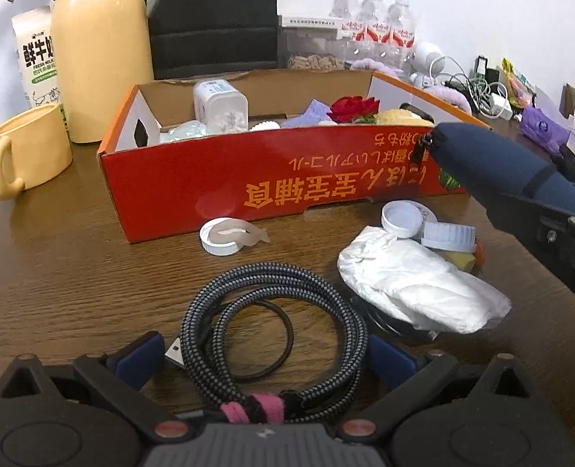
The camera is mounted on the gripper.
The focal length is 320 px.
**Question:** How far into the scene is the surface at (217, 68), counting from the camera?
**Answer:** Close to 479 mm.

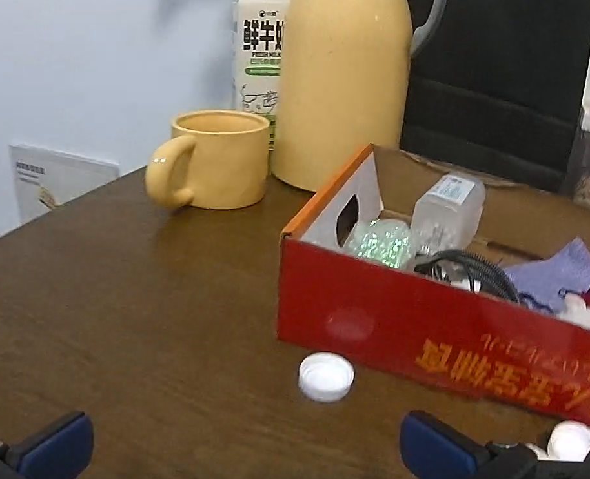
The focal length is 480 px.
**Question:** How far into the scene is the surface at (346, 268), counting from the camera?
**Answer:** Close to 250 mm.

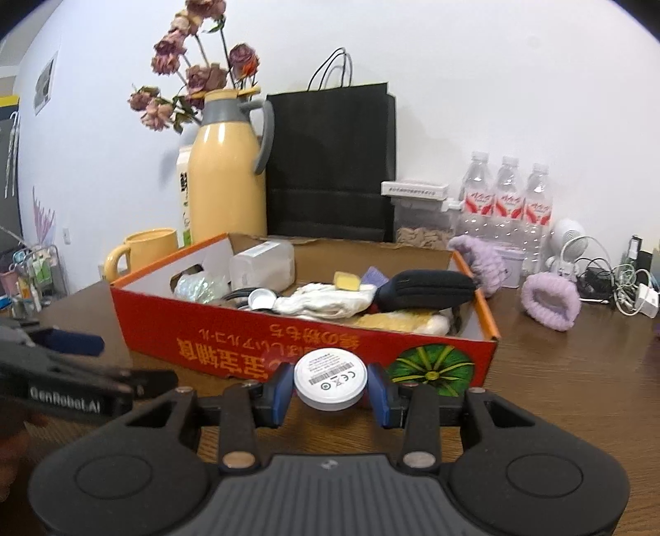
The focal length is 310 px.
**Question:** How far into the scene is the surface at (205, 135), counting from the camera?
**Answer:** Close to 421 mm.

